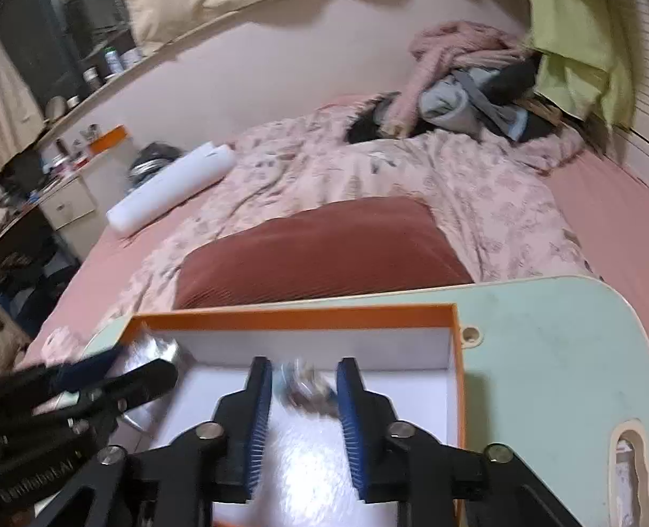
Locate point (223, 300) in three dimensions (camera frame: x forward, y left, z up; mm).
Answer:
(319, 101, -37)

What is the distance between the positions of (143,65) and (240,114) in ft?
1.715

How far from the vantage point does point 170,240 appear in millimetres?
739

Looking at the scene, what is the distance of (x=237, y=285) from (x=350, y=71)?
109.1 centimetres

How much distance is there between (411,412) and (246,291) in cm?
19.5

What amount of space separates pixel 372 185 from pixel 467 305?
304 millimetres

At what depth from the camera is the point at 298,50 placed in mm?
1053

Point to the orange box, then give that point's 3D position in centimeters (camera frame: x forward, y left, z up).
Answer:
(293, 313), at (19.2, 1.8, -3.0)

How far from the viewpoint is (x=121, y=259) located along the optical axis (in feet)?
2.825

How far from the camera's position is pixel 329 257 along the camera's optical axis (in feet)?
0.994

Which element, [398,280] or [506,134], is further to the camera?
[506,134]

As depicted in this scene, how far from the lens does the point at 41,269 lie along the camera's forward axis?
46.67 inches

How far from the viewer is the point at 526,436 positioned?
15.0 centimetres

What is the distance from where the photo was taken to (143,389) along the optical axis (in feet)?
0.412

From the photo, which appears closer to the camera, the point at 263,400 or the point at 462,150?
the point at 263,400

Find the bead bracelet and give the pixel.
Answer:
(306, 389)

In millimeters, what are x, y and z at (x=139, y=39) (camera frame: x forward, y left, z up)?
(993, 759, 983)

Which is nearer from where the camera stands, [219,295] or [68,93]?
[219,295]

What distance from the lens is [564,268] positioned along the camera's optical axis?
30.4cm
